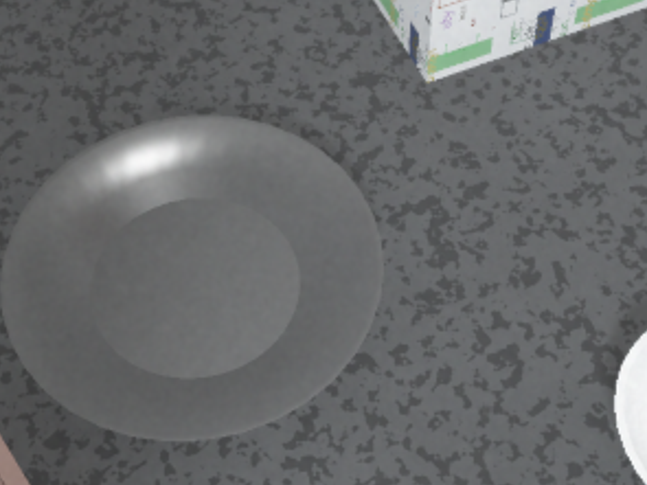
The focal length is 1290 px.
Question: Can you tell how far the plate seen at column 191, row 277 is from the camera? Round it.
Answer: about 21in

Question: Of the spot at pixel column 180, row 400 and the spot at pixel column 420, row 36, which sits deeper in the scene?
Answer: the spot at pixel column 420, row 36

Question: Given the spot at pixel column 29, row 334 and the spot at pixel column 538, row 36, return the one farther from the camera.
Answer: the spot at pixel column 538, row 36

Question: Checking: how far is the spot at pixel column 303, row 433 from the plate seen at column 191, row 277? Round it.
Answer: about 3in

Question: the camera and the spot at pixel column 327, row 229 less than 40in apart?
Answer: yes

